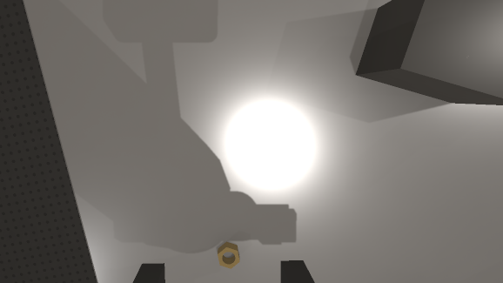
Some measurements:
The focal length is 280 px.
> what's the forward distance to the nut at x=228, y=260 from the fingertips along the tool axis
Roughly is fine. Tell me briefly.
Around 31 mm forward.
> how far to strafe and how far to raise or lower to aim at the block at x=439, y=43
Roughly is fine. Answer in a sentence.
Adjust 94 mm to the right and 115 mm up.
